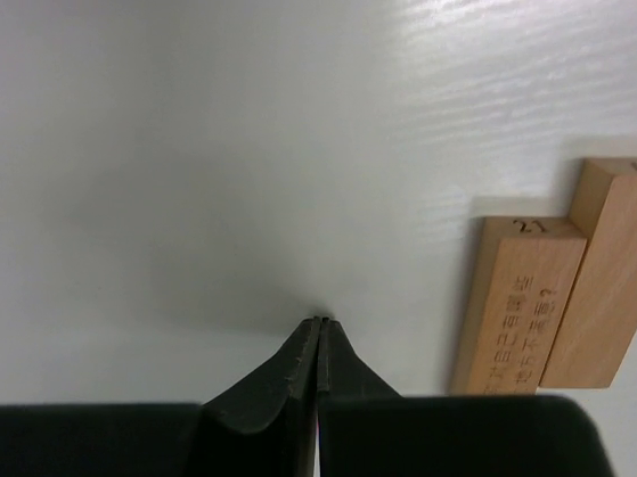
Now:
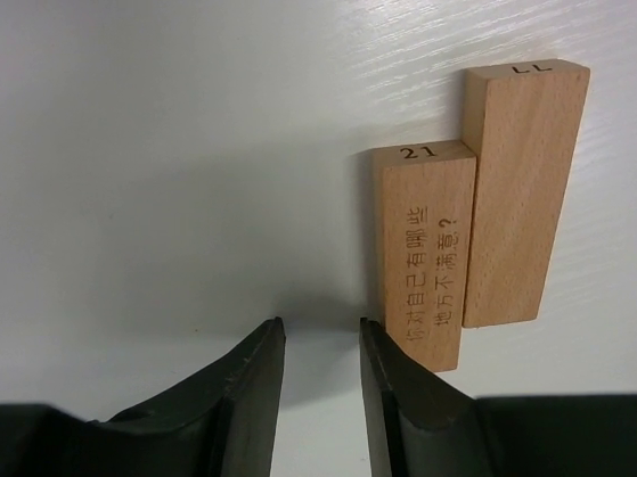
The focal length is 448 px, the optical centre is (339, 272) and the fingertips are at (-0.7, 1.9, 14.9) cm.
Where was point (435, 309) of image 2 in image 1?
[518, 367]
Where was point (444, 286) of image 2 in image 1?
[531, 348]
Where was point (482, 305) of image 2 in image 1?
[561, 369]
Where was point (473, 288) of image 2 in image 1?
[557, 353]
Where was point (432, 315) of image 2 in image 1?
[513, 373]
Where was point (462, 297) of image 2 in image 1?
[544, 360]
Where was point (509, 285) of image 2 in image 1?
[591, 354]
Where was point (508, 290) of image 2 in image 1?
[589, 359]
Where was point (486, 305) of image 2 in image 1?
[565, 370]
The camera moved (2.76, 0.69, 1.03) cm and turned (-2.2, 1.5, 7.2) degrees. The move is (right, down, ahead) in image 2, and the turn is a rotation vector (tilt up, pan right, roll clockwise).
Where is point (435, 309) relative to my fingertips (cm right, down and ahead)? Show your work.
Match in image 1: (518, 367)
Lens distortion: small
Without the rotation = (518, 367) rotated by (2.2, -1.5, -7.2) degrees = (513, 326)
Parallax in x = 513 − 435 = 78 px
Pixels from centre = 513 − 339 = 174 px
Depth = (focal length × move right − pixels from centre × move ahead) / parallax = (448 × 2.76 − 174 × 1.03) / 78 = (1236.48 − 179.22) / 78 = 1057.26 / 78 = 13.6 cm
Right of the camera = (x − centre x) × depth / focal length = (435 − 339) × 13.6 / 448 = 2.9 cm
Down from the camera = (y − centre y) × depth / focal length = (309 − 272) × 13.6 / 448 = 1.1 cm
From the fingertips = (right, down, depth) − fingertips = (2.9, 1.1, 13.6) − (-0.7, 1.9, 14.9) = (3.6, -0.8, -1.3) cm
If I closed now, would that point be between the fingertips? maybe
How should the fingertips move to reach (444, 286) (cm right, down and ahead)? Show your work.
Match in image 1: (531, 348)
Lens distortion: small
Without the rotation = (531, 348) rotated by (2.2, -1.5, -7.2) degrees = (523, 306)
Parallax in x = 523 − 444 = 79 px
Pixels from centre = 523 − 339 = 184 px
Depth = (focal length × move right − pixels from centre × move ahead) / parallax = (448 × 2.76 − 184 × 1.03) / 79 = (1236.48 − 189.52) / 79 = 1046.96 / 79 = 13.3 cm
Right of the camera = (x − centre x) × depth / focal length = (444 − 339) × 13.3 / 448 = 3.1 cm
Down from the camera = (y − centre y) × depth / focal length = (286 − 272) × 13.3 / 448 = 0.4 cm
From the fingertips = (right, down, depth) − fingertips = (3.1, 0.4, 13.3) − (-0.7, 1.9, 14.9) = (3.8, -1.5, -1.6) cm
If I closed now, would that point be between the fingertips? no
